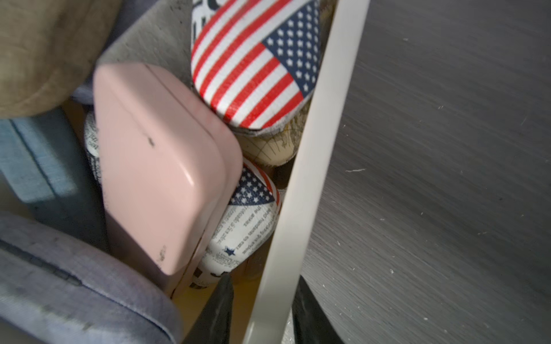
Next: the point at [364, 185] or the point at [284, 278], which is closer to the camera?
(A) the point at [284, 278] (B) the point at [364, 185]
A

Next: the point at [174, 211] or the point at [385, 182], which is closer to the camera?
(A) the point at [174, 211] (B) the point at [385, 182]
A

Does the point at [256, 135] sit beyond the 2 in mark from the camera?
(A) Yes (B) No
A

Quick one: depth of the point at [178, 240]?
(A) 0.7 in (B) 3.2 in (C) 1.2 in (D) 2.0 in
B

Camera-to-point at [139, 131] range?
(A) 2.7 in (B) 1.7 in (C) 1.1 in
A

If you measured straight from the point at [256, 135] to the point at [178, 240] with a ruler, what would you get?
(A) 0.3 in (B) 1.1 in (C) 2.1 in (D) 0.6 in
C

